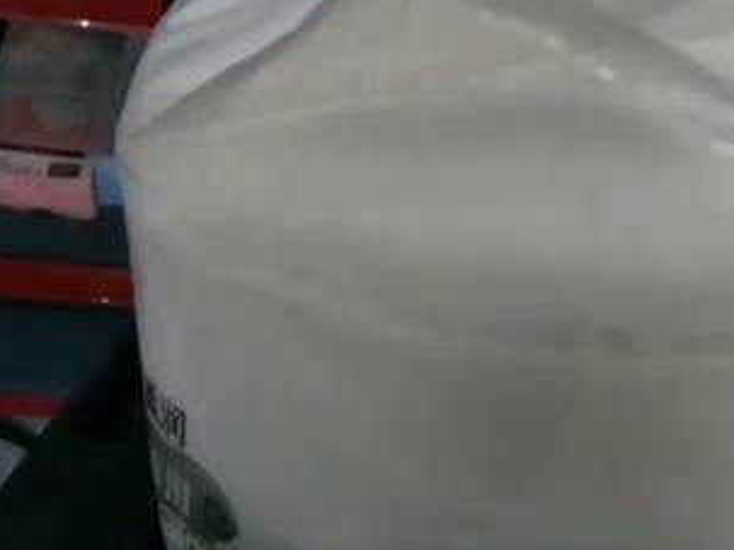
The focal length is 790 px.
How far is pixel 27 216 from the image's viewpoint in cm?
76.0

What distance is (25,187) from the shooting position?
29.26 inches

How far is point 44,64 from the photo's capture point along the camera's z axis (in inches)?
30.80

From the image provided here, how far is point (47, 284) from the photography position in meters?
0.771

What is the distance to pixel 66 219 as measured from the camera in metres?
0.764

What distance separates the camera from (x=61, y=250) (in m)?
0.758

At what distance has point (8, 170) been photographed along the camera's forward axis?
29.10 inches
